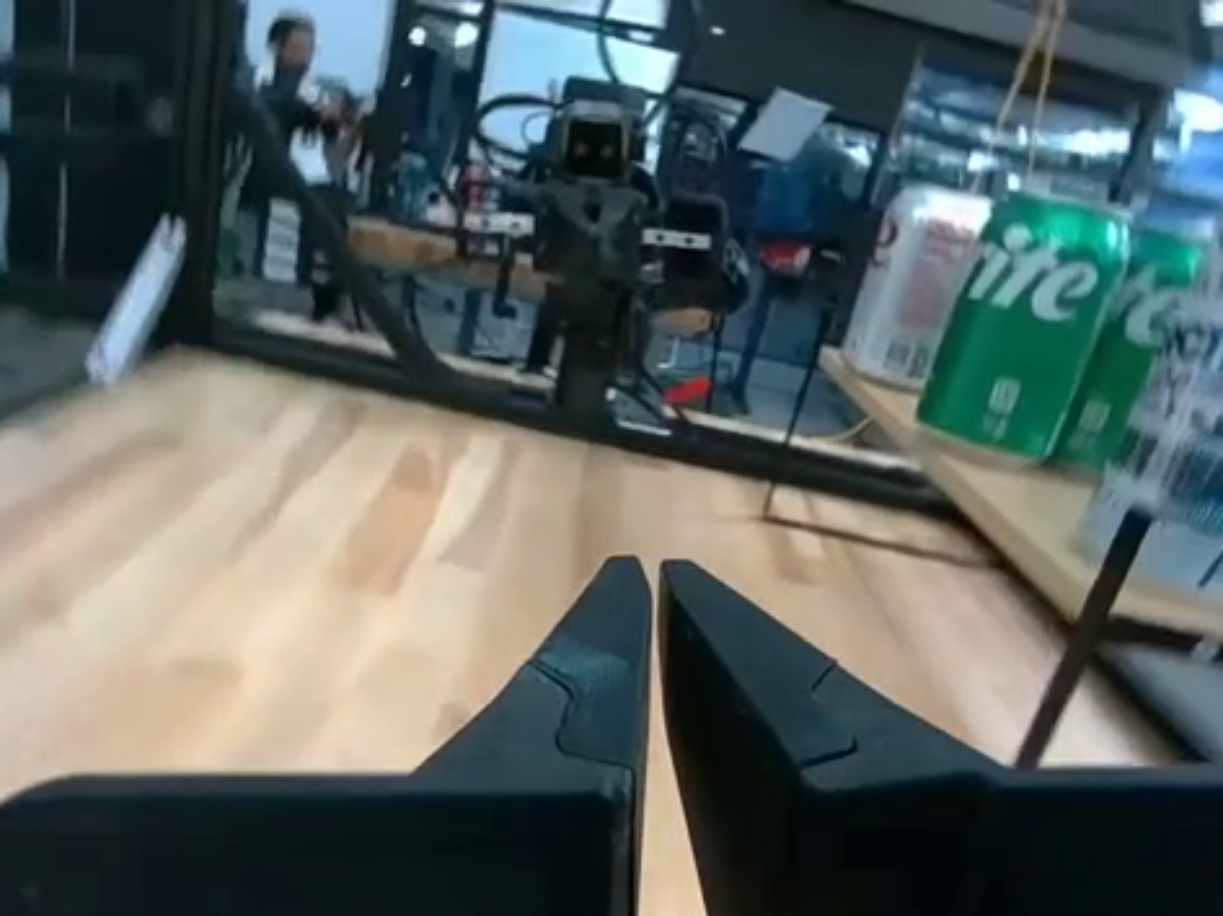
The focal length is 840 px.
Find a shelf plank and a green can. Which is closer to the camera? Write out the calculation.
Shelf plank: at (1022, 505), depth ≈ 34.4 cm
Green can: at (1012, 360), depth ≈ 38.1 cm
Comparison: 34.4 < 38.1
Answer: shelf plank
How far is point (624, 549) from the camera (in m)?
0.547
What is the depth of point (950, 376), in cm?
40.0
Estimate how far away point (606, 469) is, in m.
0.690
